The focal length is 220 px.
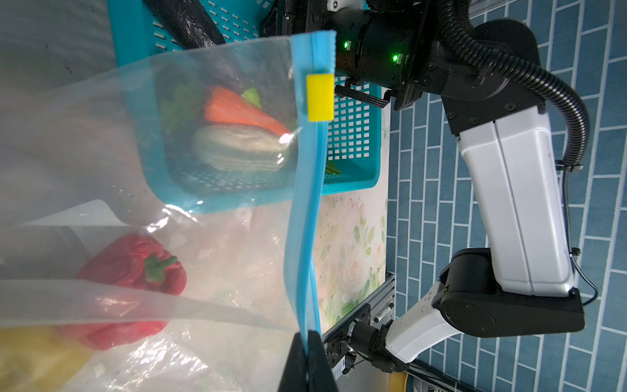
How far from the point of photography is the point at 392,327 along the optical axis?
427 mm

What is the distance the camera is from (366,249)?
24.43 inches

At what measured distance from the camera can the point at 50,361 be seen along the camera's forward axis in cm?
15.4

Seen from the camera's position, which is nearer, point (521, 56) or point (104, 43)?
point (521, 56)

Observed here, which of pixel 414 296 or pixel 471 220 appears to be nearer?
pixel 471 220

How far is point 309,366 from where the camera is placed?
0.073 meters

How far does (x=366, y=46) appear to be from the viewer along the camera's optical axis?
20.2 centimetres

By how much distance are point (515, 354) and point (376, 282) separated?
1.309 ft

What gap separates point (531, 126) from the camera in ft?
0.528

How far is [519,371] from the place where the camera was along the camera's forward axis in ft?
1.965

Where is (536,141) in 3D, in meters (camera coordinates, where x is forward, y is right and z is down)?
(0.163, 0.172, -0.051)

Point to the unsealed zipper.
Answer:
(307, 203)

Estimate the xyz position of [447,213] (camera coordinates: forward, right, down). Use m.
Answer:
(0.674, 0.437, 0.000)

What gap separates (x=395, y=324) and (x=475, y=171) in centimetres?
32.2

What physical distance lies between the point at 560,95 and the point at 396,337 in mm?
372

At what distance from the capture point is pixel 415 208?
0.731 metres

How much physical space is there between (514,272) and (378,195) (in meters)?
0.457

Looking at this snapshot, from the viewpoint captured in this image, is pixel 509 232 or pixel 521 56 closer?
pixel 521 56
